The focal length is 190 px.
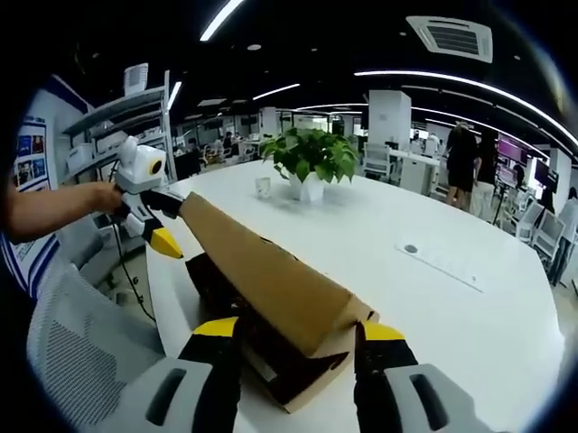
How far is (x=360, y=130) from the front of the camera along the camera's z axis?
522.8cm

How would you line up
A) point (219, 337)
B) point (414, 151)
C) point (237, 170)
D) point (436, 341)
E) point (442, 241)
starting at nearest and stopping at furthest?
point (219, 337) < point (436, 341) < point (442, 241) < point (237, 170) < point (414, 151)

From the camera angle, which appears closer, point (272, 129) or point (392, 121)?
point (392, 121)

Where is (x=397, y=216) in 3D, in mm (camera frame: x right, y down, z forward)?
(379, -62, 648)

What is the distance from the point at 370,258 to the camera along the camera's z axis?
0.445 meters

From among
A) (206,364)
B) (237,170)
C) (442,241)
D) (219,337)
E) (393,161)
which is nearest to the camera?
(206,364)

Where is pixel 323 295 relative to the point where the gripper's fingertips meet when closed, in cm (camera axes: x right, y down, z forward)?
(0.2, -2.3, -3.4)

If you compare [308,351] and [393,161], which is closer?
[308,351]

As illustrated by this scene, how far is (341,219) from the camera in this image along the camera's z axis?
2.063 feet

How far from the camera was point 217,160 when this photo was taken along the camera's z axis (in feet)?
16.453

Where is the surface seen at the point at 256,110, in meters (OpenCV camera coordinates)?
(-1.483, -4.402, 5.744)

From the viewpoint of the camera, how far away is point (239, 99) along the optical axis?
4.953m

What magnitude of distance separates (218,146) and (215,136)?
66.3 centimetres

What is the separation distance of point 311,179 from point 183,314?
0.613 metres

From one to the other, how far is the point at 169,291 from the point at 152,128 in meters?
3.363

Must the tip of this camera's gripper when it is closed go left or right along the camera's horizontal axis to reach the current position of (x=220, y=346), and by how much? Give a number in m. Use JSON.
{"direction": "left", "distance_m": 0.047}

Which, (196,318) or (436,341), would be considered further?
(196,318)

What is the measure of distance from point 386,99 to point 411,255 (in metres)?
5.569

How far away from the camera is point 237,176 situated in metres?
1.240

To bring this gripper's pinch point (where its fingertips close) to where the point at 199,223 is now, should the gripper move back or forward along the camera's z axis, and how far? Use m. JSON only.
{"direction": "forward", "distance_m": 0.068}

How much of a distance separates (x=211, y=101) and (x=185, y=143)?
1592mm

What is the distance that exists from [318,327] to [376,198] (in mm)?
830

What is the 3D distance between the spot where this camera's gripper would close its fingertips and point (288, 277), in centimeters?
3.8

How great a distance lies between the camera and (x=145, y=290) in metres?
1.231

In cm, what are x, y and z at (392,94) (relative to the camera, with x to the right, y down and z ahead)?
(262.5, -382.3, 374.9)

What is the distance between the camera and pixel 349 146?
2.169 ft

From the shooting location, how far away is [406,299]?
0.320m
